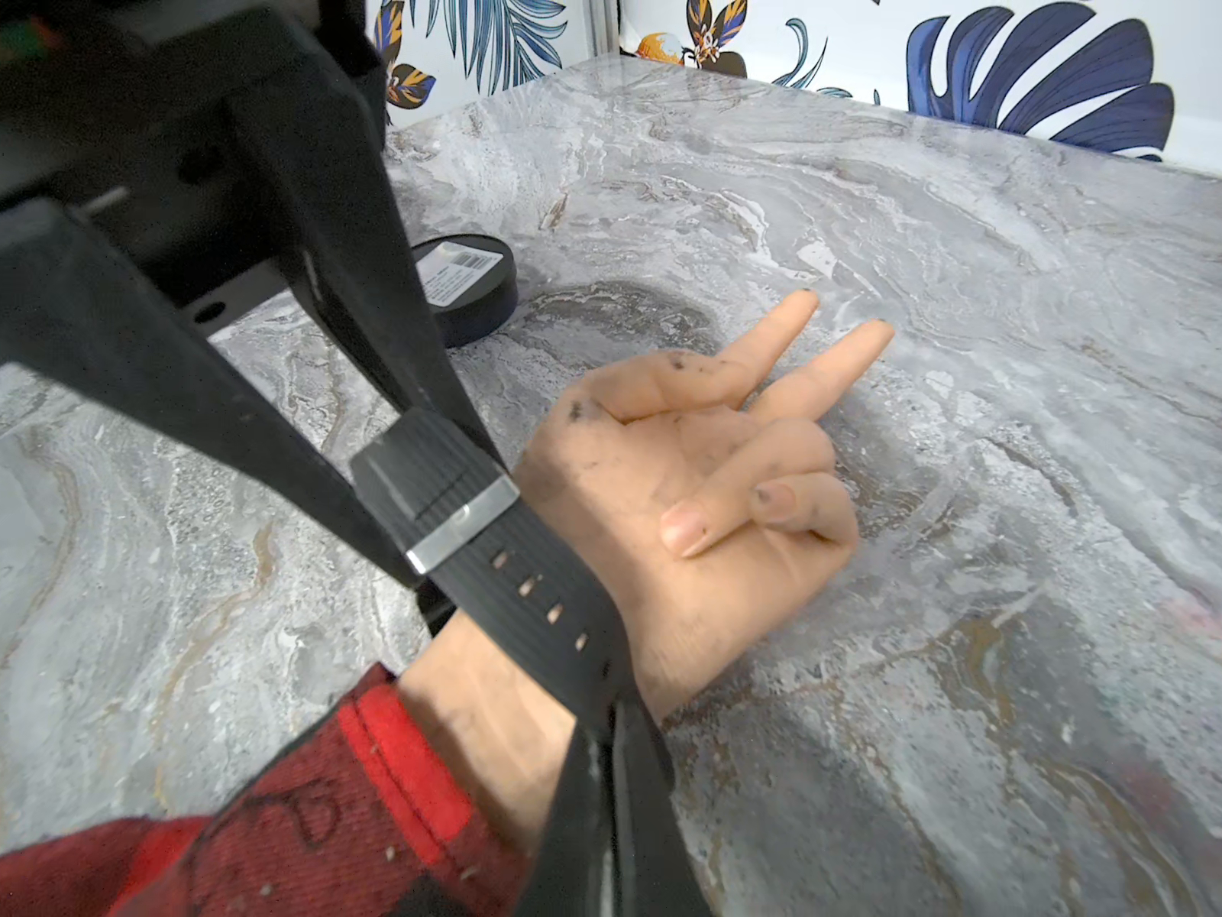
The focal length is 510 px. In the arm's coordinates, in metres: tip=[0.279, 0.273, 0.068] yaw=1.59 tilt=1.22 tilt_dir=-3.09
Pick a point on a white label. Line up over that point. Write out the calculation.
White label: pixel (465, 285)
Spot straight below the gripper: (632, 813)
Gap right in the image ≈ -0.086 m
Gap up in the image ≈ 0.220 m
Image right, in the arm's axes = (cos(yaw), sin(yaw)) = (cos(1.59), sin(1.59)) = (-0.019, 1.000)
Image up, in the arm's axes = (-sin(yaw), cos(yaw)) = (-1.000, -0.019)
Move = gap right × image right + gap up × image up = -0.086 × (-0.019, 1.000) + 0.220 × (-1.000, -0.019) = (-0.218, -0.090) m
New position = tip + move = (0.279, 0.273) + (-0.218, -0.090) = (0.061, 0.183) m
Distance to move = √((-0.218)² + (-0.090)²) = 0.236 m
Already lined up (within 0.02 m)? 0.236 ≥ 0.02, so no
